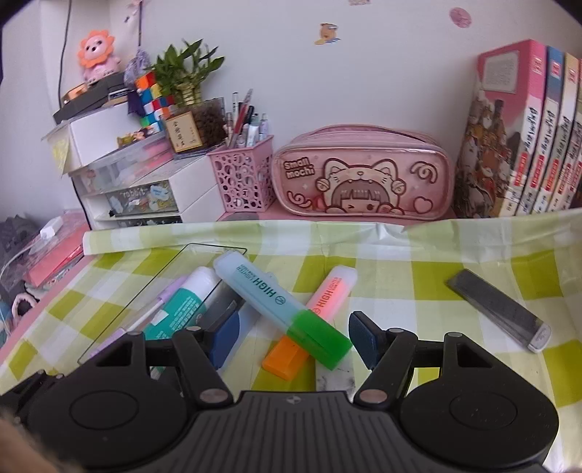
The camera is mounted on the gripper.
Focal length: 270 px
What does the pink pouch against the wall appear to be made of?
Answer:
Fabric or soft synthetic material
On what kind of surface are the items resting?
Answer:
The items are resting on a table covered with a checkered cloth.
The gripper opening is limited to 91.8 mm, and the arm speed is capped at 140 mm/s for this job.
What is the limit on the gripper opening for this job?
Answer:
The gripper opening is limited to 91.8 mm.
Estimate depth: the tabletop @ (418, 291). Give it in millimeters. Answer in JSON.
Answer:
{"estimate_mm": 220}
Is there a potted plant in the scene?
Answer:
Yes, a small potted plant is visible in the background.
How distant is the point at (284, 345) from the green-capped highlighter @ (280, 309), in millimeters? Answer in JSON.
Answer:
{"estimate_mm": 28}
